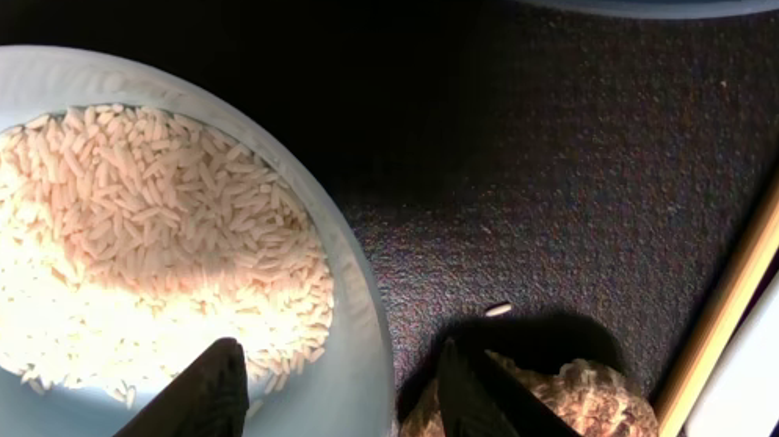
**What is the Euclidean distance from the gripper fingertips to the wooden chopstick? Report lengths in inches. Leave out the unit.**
4.6

